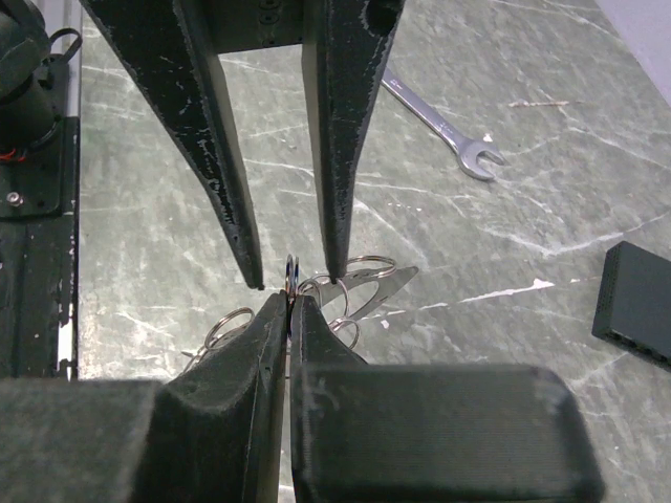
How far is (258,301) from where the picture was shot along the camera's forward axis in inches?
15.54

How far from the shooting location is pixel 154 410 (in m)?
0.032

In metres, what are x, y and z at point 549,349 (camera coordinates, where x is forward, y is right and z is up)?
(0.420, 0.193, -0.089)

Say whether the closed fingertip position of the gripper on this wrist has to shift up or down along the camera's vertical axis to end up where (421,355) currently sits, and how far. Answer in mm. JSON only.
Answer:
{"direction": "down", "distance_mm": 72}

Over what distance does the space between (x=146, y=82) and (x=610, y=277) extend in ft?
1.535

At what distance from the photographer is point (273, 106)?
0.494 m

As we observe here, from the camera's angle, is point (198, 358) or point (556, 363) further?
point (556, 363)

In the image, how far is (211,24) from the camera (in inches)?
5.12

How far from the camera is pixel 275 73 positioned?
516mm

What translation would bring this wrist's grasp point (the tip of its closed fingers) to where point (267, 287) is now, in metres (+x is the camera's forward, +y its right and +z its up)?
(0.252, -0.047, -0.014)

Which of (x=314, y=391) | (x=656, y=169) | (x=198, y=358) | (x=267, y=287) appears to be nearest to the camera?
(x=314, y=391)

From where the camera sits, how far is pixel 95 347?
355 millimetres

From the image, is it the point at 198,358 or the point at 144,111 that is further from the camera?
the point at 144,111

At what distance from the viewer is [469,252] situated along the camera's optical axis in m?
0.452

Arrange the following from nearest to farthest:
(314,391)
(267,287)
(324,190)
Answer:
(314,391), (324,190), (267,287)

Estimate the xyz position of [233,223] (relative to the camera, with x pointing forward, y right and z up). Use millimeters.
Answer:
(124, -28, 8)

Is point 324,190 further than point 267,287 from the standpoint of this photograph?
No

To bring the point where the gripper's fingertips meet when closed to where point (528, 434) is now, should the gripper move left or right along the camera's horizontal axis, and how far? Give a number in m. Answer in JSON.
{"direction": "right", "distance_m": 0.027}

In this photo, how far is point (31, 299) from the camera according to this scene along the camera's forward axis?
0.361 m

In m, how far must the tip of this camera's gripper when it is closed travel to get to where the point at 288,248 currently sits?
0.275

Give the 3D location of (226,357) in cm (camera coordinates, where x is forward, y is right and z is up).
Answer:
(9.0, -2.2, -2.1)

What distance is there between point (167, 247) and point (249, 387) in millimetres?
358

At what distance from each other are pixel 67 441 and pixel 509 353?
425 mm

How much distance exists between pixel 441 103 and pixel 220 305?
1.136ft

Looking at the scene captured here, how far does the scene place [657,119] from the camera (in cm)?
58.3

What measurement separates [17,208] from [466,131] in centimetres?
46.1

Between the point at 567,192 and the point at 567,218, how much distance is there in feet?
0.114
